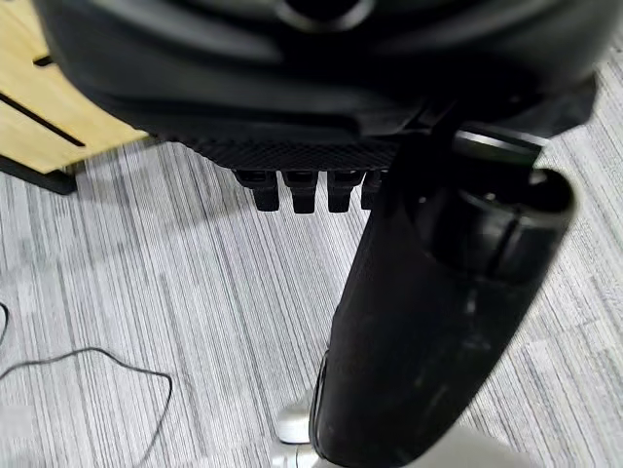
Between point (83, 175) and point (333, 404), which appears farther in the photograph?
point (83, 175)

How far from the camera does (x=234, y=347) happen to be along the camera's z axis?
1.945 ft

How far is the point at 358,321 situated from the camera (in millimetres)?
61

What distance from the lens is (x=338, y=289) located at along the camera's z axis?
603 millimetres

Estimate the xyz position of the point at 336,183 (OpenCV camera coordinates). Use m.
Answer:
(0.004, -0.027, 0.131)

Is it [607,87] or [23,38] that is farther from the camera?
[607,87]

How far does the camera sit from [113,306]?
24.93 inches

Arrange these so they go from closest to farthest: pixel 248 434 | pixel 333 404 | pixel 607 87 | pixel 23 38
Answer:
pixel 333 404 < pixel 23 38 < pixel 248 434 < pixel 607 87

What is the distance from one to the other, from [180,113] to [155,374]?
68.8 cm

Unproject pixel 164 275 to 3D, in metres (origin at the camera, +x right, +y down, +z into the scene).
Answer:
(-0.352, 0.066, 0.640)

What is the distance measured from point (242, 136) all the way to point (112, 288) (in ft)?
2.43

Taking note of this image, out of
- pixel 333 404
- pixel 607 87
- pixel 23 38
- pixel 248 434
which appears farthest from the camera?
pixel 607 87

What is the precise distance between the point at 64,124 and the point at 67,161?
0.13 m

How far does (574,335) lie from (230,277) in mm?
682

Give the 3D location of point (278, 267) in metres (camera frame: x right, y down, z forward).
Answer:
(-0.101, 0.048, 0.623)

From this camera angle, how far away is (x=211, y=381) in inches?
22.92

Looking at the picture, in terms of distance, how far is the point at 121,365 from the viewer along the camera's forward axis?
0.60 metres

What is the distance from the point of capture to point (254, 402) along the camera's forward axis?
22.32 inches

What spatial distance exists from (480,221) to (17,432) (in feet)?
3.10

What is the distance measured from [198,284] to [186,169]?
27.4 cm

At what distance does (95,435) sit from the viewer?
0.58m

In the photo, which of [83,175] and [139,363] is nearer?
[139,363]

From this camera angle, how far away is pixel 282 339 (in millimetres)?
588
